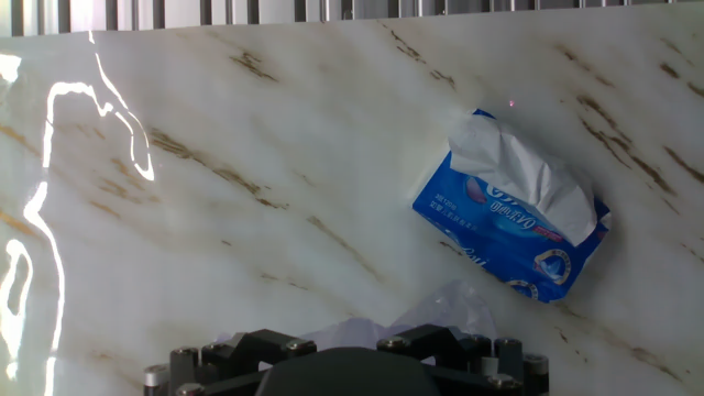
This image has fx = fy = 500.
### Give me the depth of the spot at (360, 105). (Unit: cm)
41.8 cm

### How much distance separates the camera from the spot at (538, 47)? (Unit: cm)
42.2 cm

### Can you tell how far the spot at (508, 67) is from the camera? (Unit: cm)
42.1 cm

